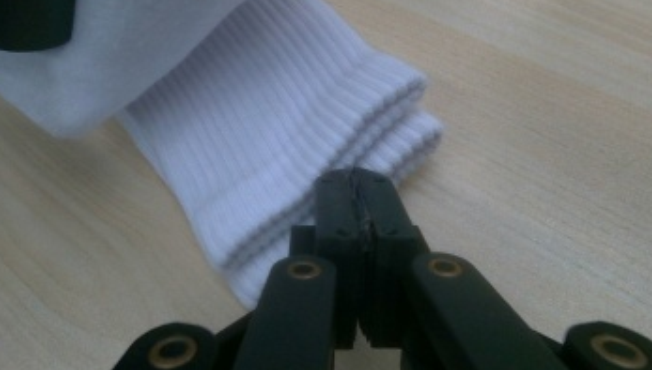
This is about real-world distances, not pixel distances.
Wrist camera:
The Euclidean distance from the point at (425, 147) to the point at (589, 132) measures fifty-two millimetres.
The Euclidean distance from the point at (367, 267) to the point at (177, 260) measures seventy-one millimetres.
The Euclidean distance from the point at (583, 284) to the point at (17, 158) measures one hundred eighty millimetres.
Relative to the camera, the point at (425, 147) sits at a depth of ninety-five millimetres.
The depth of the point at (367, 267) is seventy-three millimetres.
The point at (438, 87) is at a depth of one hundred twenty-four millimetres.
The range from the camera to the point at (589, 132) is one hundred thirteen millimetres.
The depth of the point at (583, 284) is one hundred four millimetres.
